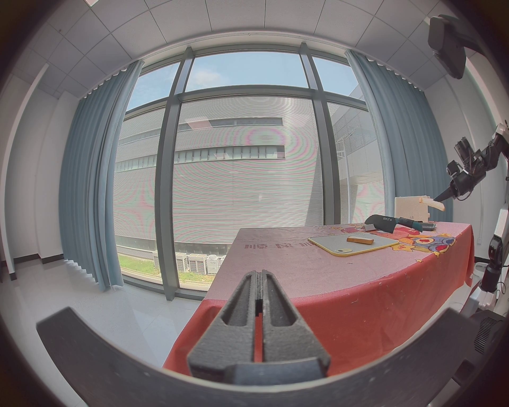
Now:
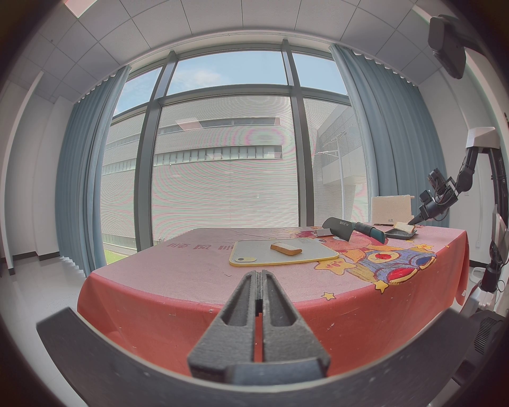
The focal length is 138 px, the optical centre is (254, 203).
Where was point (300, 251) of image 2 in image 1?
[372, 241]
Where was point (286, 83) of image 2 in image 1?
[306, 86]
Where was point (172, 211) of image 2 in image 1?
[196, 211]
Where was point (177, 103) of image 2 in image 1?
[195, 100]
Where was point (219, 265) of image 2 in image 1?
[330, 258]
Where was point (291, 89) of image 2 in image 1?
[314, 93]
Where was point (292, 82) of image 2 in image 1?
[315, 85]
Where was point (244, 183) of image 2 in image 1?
[274, 183]
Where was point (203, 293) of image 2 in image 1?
[357, 277]
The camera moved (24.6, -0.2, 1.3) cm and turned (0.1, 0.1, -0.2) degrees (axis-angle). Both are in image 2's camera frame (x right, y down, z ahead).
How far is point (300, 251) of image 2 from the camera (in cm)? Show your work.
Match in image 1: (372, 241)
Lens distortion: too large to triangulate
Depth ≈ 31.9 cm
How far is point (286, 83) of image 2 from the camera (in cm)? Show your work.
Match in image 1: (306, 86)
Lens distortion: too large to triangulate
Depth ≈ 111.8 cm
